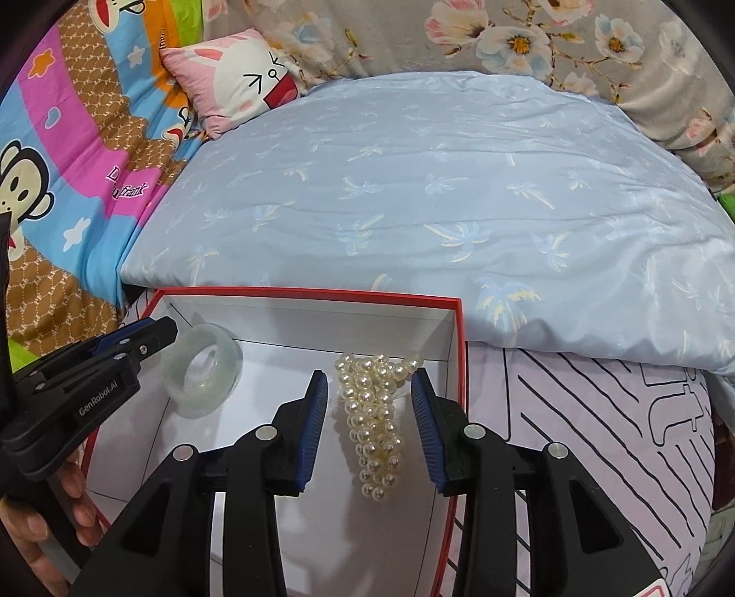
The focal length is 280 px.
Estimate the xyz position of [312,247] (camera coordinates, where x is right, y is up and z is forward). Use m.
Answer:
(-0.046, 0.050, 0.225)

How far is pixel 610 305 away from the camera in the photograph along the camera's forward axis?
0.499ft

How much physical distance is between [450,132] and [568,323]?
1.079 ft

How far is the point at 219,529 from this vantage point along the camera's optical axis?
4.74 inches

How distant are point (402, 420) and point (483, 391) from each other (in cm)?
5.5

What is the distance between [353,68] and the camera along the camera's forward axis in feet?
2.108

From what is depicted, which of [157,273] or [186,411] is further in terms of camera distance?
[157,273]

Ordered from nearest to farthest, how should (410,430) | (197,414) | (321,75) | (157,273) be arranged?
(410,430), (197,414), (157,273), (321,75)

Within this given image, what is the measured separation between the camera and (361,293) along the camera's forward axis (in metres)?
0.151

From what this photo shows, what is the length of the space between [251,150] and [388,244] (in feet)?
1.219

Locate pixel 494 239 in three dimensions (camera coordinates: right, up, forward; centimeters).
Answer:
(9.5, 5.3, 19.8)

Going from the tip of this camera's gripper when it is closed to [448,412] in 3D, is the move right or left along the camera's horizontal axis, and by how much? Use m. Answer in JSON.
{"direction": "right", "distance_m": 0.025}

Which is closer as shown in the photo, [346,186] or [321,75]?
[346,186]

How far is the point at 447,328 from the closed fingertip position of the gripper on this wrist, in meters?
0.054

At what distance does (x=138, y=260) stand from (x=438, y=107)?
564 millimetres

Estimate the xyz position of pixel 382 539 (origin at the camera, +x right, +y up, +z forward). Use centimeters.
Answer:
(0.8, -13.0, 12.2)

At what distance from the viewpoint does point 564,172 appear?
0.260m

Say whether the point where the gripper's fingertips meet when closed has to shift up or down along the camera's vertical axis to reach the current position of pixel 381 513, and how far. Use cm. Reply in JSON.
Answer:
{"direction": "down", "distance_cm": 8.0}

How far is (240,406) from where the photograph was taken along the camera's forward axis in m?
0.185

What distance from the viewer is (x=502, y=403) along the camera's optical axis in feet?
0.524

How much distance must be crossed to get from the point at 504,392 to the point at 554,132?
473 mm

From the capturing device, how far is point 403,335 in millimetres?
166

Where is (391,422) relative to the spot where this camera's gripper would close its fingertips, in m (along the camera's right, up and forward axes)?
(0.012, -0.027, 0.023)

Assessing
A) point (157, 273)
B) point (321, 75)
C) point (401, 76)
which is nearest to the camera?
point (157, 273)

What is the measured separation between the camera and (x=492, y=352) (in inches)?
7.16

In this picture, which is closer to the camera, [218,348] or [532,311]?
[532,311]

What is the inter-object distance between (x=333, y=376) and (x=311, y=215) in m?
0.150
